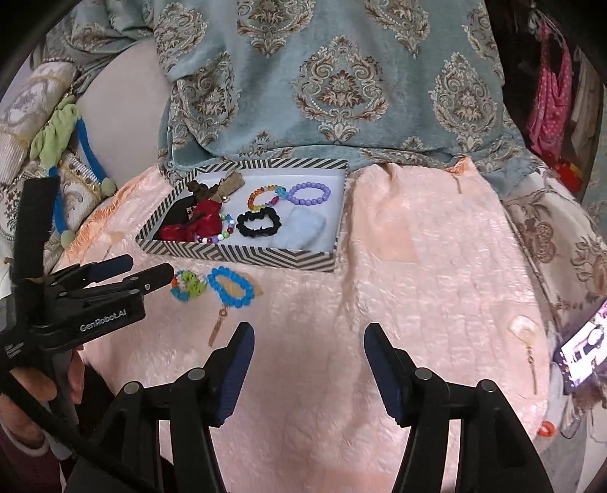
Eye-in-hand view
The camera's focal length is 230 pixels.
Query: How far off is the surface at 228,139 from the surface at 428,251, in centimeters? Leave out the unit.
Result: 49.1
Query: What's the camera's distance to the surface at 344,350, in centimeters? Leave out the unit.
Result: 20.9
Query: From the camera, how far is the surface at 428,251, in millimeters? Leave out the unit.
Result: 283
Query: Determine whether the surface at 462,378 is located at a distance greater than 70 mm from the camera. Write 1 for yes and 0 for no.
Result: 1
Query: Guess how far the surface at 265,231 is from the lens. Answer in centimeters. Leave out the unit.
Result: 32.0
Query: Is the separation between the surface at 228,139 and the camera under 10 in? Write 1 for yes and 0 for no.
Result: 0
